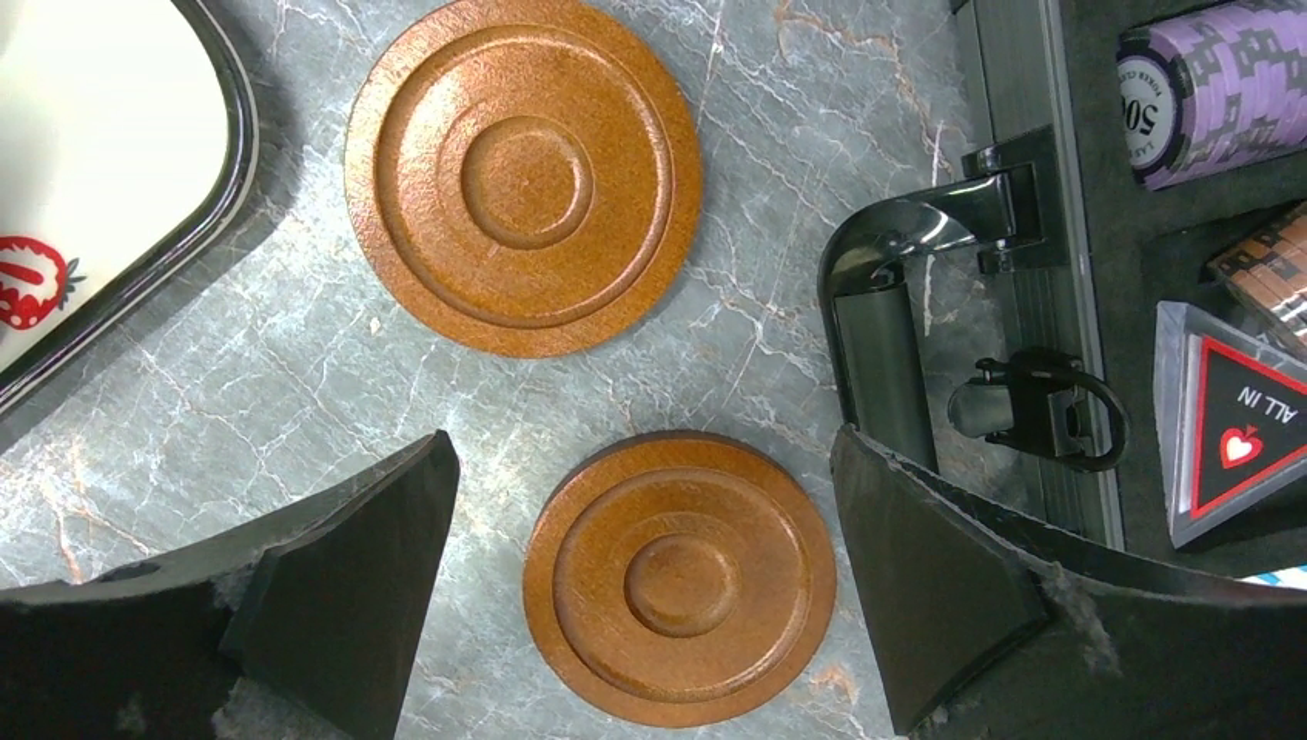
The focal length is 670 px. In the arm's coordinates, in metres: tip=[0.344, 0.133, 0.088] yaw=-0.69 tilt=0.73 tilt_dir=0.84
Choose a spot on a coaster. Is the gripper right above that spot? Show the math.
Coaster: at (678, 578)
Where the gripper would land: (635, 384)
Error right in the image ≈ 0.015 m
Error up in the image ≈ -0.070 m
Image right, in the arm's axes = (cos(yaw), sin(yaw)) = (cos(-0.69), sin(-0.69)) = (0.771, -0.637)
Image up, in the arm's axes = (-sin(yaw), cos(yaw)) = (0.637, 0.771)
Move = error right * image right + error up * image up = 0.015 * (0.771, -0.637) + (-0.070) * (0.637, 0.771) = (-0.033, -0.064) m
Target = tip + move = (0.344, 0.133) + (-0.033, -0.064) = (0.311, 0.069) m
Distance to move = sqrt((-0.033)^2 + (-0.064)^2) = 0.072 m
Lined up (within 0.02 m)? 0.072 >= 0.02, so no
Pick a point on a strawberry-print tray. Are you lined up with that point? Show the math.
Strawberry-print tray: at (128, 130)
Where the gripper would land: (635, 384)
Error right in the image ≈ -0.158 m
Error up in the image ≈ 0.082 m
Image right, in the arm's axes = (cos(yaw), sin(yaw)) = (cos(-0.69), sin(-0.69)) = (0.771, -0.637)
Image up, in the arm's axes = (-sin(yaw), cos(yaw)) = (0.637, 0.771)
Move = error right * image right + error up * image up = -0.158 * (0.771, -0.637) + 0.082 * (0.637, 0.771) = (-0.070, 0.164) m
Target = tip + move = (0.344, 0.133) + (-0.070, 0.164) = (0.274, 0.297) m
Distance to move = sqrt((-0.070)^2 + 0.164^2) = 0.178 m
Lined up (within 0.02 m)? 0.178 >= 0.02, so no
